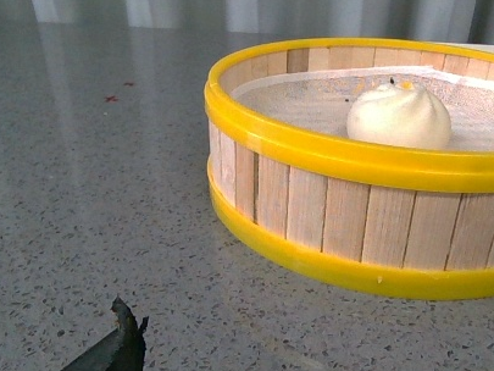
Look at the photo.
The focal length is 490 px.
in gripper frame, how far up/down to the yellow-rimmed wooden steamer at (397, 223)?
2.3 cm down
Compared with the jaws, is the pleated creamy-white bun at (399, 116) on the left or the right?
right
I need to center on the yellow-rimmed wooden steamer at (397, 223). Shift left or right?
right
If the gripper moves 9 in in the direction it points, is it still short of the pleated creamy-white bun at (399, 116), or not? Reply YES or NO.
NO
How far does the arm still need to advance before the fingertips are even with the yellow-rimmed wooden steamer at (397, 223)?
9.3 cm
